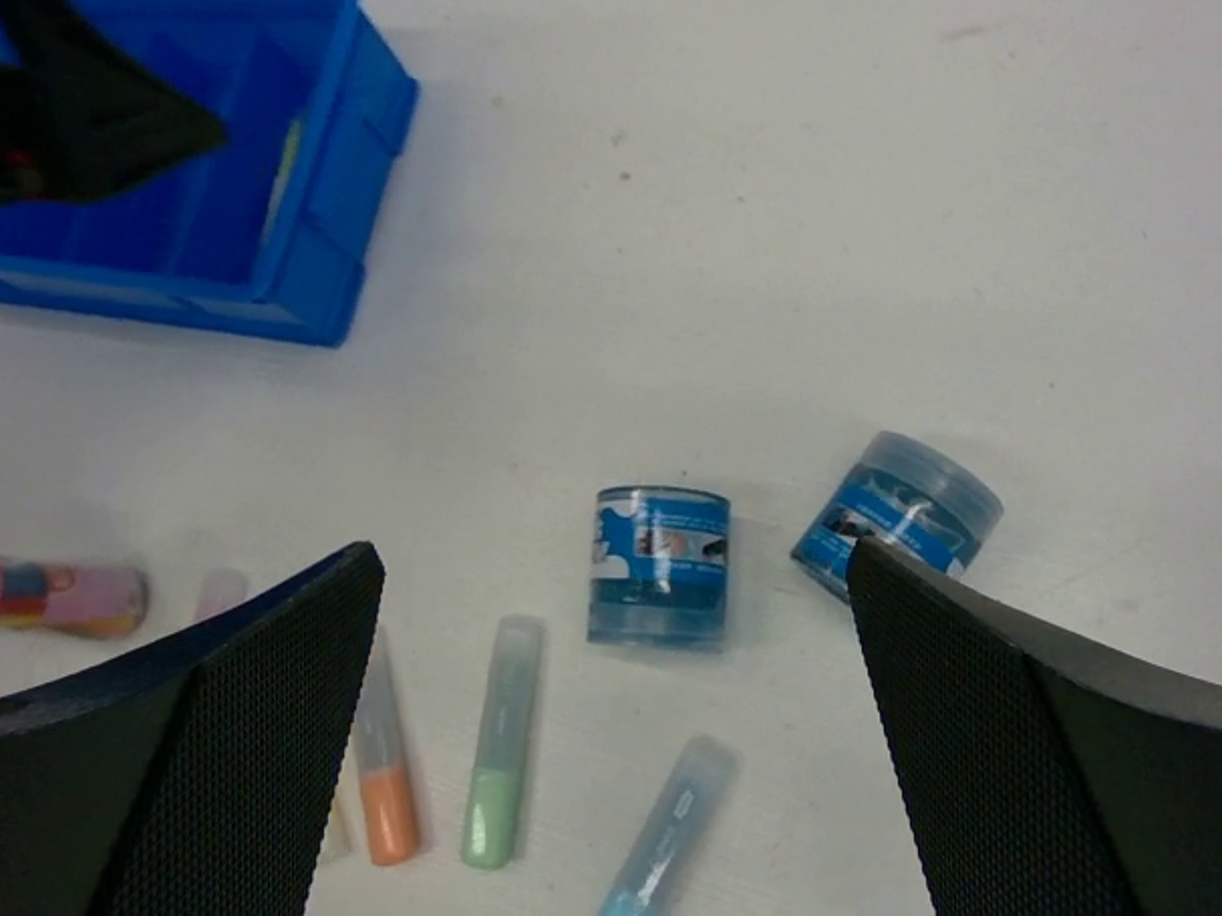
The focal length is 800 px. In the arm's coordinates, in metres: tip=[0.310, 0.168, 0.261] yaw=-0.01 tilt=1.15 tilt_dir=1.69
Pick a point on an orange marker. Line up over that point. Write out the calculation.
Orange marker: at (379, 745)
Where the gripper would land: (758, 609)
Offset right in the picture ≈ -0.197 m
Offset up in the picture ≈ -0.069 m
Picture right, in the arm's axes = (cos(yaw), sin(yaw)) = (cos(-0.01), sin(-0.01)) = (1.000, -0.010)
Picture up, in the arm's axes = (-sin(yaw), cos(yaw)) = (0.010, 1.000)
Move = offset right × picture right + offset up × picture up = -0.197 × (1.000, -0.010) + (-0.069) × (0.010, 1.000) = (-0.198, -0.067) m
New position = tip + move = (0.310, 0.168) + (-0.198, -0.067) = (0.112, 0.101) m
Distance to move = √((-0.198)² + (-0.067)²) = 0.209 m
Lined up to begin with (within 0.02 m)? 0.209 ≥ 0.02, so no
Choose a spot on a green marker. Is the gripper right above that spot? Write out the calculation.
Green marker: at (518, 643)
Where the gripper would land: (758, 609)
Offset right in the picture ≈ -0.123 m
Offset up in the picture ≈ -0.016 m
Picture right, in the arm's axes = (cos(yaw), sin(yaw)) = (cos(-0.01), sin(-0.01)) = (1.000, -0.010)
Picture up, in the arm's axes = (-sin(yaw), cos(yaw)) = (0.010, 1.000)
Move = offset right × picture right + offset up × picture up = -0.123 × (1.000, -0.010) + (-0.016) × (0.010, 1.000) = (-0.123, -0.015) m
New position = tip + move = (0.310, 0.168) + (-0.123, -0.015) = (0.187, 0.153) m
Distance to move = √((-0.123)² + (-0.015)²) = 0.124 m
Lined up (within 0.02 m)? 0.124 ≥ 0.02, so no
